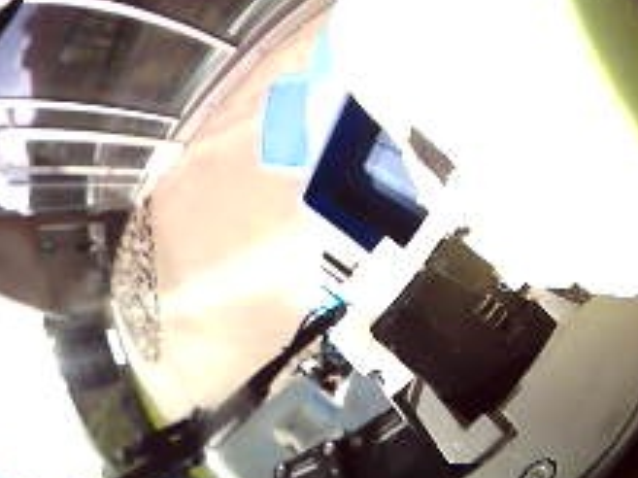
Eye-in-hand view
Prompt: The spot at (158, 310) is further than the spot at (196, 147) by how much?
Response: 145 centimeters

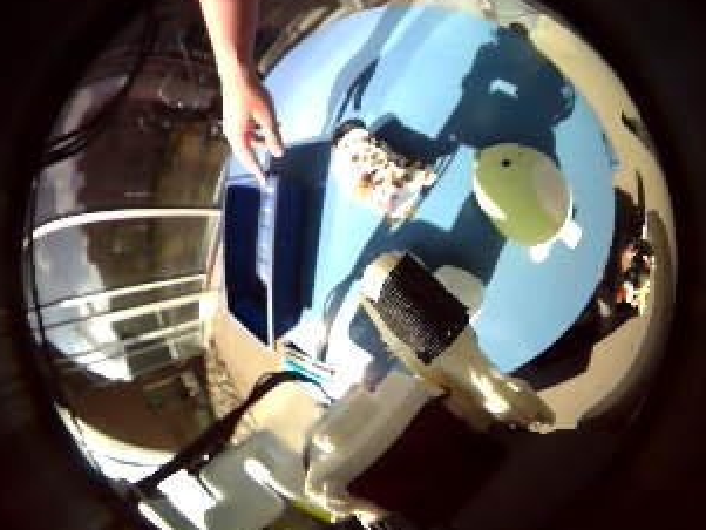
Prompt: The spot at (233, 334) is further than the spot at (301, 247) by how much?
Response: 195 centimeters

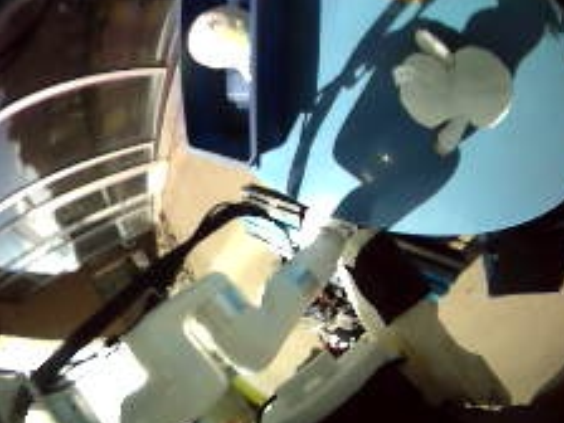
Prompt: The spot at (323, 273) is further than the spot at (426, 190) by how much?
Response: 12 centimeters

